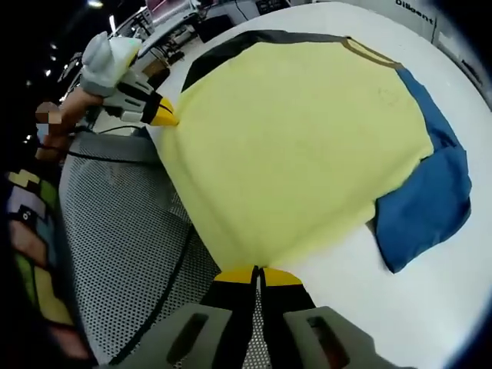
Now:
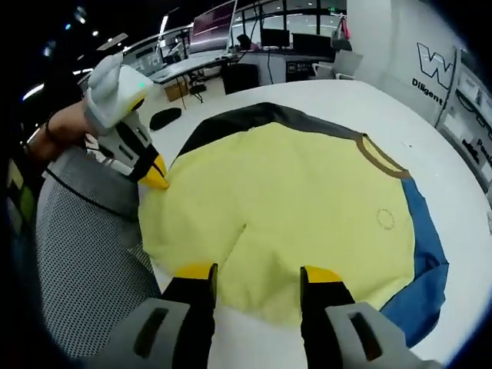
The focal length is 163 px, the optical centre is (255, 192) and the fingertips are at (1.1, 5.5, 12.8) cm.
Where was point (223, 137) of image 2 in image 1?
[216, 67]
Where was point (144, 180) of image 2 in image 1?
[155, 121]
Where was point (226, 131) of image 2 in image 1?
[217, 62]
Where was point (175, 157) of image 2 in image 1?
[179, 96]
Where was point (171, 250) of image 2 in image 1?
[197, 169]
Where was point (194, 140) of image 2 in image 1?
[191, 77]
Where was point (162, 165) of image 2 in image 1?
[168, 104]
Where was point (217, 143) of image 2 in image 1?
[212, 73]
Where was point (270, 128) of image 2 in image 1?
[256, 48]
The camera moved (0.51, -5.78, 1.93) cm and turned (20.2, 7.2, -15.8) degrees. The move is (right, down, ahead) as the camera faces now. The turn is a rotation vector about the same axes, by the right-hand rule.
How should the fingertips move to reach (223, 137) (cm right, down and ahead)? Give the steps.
Same point in image 1: (216, 67)
Lens distortion: too large to triangulate
Depth ≈ 28.3 cm
Right of the camera ≈ -5.9 cm
Down from the camera ≈ -10.1 cm
Offset = (right, down, depth) - fingertips = (-5.9, -10.1, 28.3) - (1.1, 5.5, 12.8) = (-7.0, -15.6, 15.5) cm
Between the fingers? no
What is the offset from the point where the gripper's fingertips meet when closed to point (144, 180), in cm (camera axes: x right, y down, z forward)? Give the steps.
Same point in image 1: (155, 121)
Lens distortion: too large to triangulate
Depth ≈ 18.4 cm
Right of the camera ≈ -15.2 cm
Down from the camera ≈ -1.6 cm
Offset = (right, down, depth) - fingertips = (-15.2, -1.6, 18.4) - (1.1, 5.5, 12.8) = (-16.3, -7.1, 5.6) cm
Between the fingers? no
